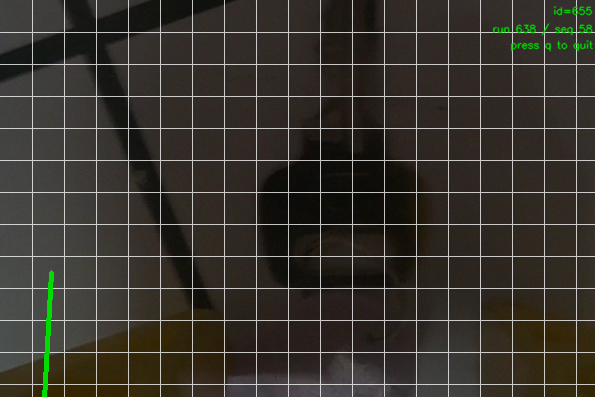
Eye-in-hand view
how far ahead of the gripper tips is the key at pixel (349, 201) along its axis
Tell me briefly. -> 0.7cm along the approach axis.
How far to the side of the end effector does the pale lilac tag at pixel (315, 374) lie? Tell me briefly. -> From here, 0.6cm to the left.
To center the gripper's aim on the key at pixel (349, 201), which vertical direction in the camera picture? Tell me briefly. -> It has to go up to point at the key at pixel (349, 201).
